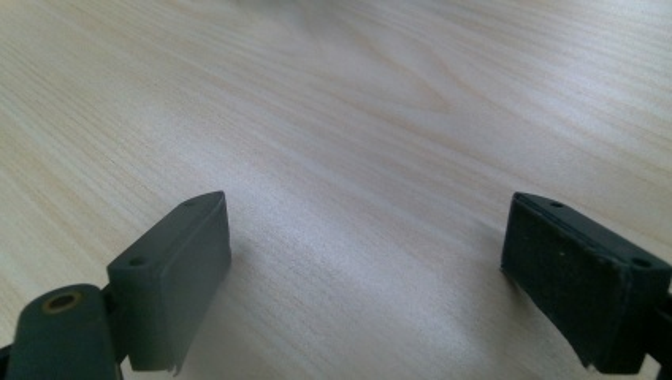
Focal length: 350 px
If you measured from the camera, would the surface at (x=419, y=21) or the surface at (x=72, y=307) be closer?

the surface at (x=72, y=307)

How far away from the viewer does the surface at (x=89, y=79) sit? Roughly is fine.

140 mm

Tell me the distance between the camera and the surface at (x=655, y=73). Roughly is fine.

138 mm

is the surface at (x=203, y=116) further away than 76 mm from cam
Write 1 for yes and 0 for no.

1

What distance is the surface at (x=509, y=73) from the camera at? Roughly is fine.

139 mm

